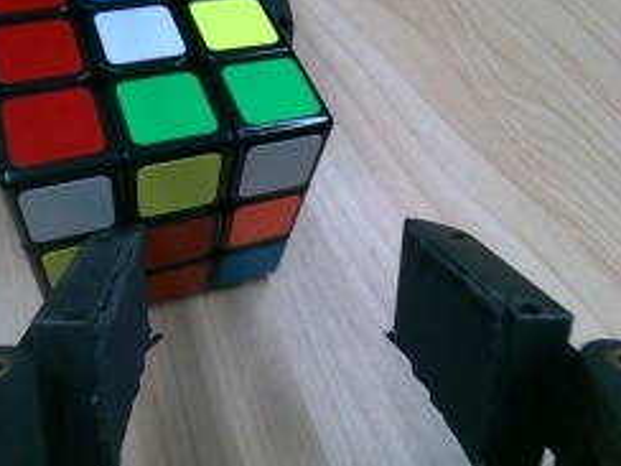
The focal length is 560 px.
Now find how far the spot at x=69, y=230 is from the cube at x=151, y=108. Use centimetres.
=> Best guess: 2 cm.
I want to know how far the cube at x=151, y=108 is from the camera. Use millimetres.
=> Close to 77 mm.
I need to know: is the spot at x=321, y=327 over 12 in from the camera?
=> No
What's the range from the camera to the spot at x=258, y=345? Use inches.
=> Somewhere near 5 in.
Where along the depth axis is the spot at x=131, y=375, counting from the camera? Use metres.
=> Roughly 0.08 m.
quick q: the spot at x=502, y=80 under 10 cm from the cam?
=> No
